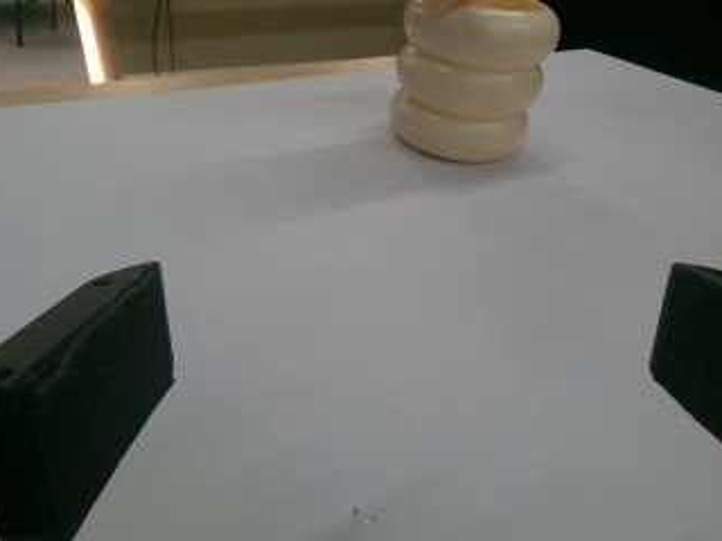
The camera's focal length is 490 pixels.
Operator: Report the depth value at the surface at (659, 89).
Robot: Around 0.556 meters
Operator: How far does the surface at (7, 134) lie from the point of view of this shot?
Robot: Around 0.329 meters
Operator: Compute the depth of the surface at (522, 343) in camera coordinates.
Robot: Around 0.222 meters
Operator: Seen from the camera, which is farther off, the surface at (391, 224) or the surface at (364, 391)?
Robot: The surface at (391, 224)
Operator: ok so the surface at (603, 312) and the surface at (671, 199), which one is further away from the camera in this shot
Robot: The surface at (671, 199)
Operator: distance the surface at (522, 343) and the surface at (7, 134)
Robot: Around 0.354 meters
